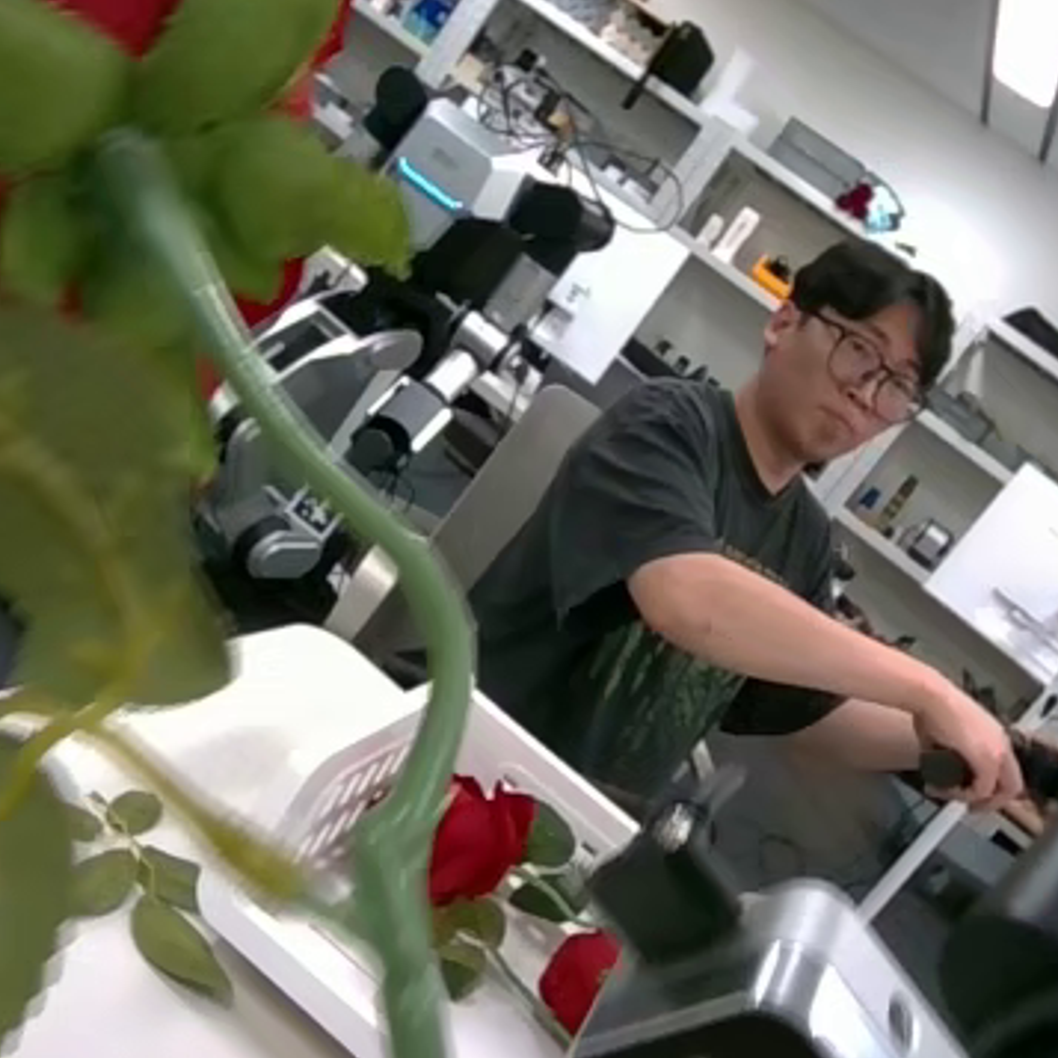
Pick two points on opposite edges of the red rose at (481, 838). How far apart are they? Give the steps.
Physical size ≈ 7.5 cm
Endpoints: (462, 898), (496, 791)
Apparent size = sqrt((496 - 462)^2 + (898 - 791)^2) = 112 px
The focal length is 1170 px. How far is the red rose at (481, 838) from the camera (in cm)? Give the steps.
Depth = focal length * physical size / apparent size = 1170 * 7.5 / 112 = 78.3 cm
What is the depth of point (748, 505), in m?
1.287
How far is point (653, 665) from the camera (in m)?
1.188
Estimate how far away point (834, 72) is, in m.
5.739
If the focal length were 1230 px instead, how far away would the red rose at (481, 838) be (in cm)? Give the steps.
Depth = focal length * physical size / apparent size = 1230 * 7.5 / 112 = 82.4 cm
